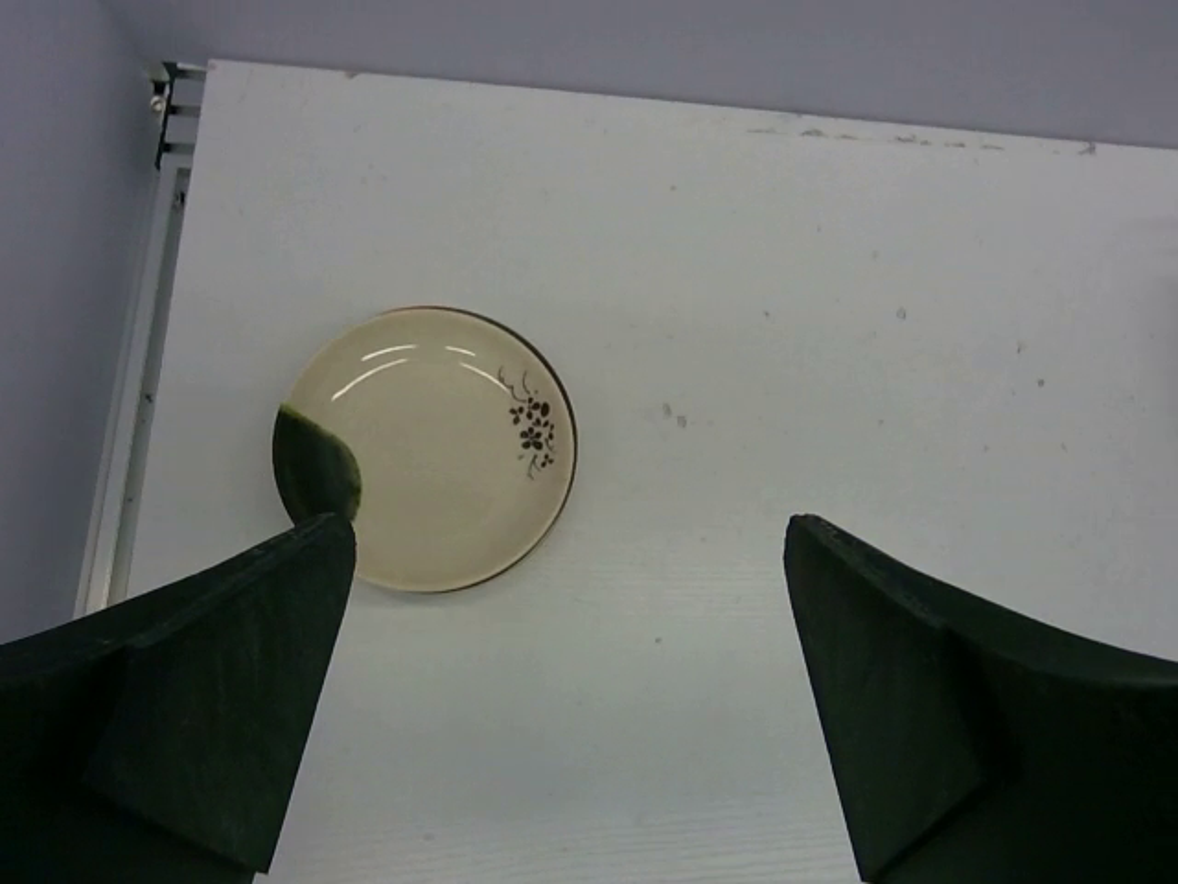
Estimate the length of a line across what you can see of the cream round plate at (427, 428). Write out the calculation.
Real size ≈ 15.0 cm
Opposite edges: (320, 353), (538, 540)
Apparent size = √((538 − 320)² + (540 − 353)²) = 287 px
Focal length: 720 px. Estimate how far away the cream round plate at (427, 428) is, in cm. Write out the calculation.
Depth = focal length × real size / apparent size = 720 × 15.0 / 287 = 37.6 cm
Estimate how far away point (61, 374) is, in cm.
38.2
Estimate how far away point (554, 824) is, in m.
0.367
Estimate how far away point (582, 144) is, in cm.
48.3
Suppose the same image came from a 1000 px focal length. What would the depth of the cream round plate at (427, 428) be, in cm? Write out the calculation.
Depth = focal length × real size / apparent size = 1000 × 15.0 / 287 = 52.3 cm
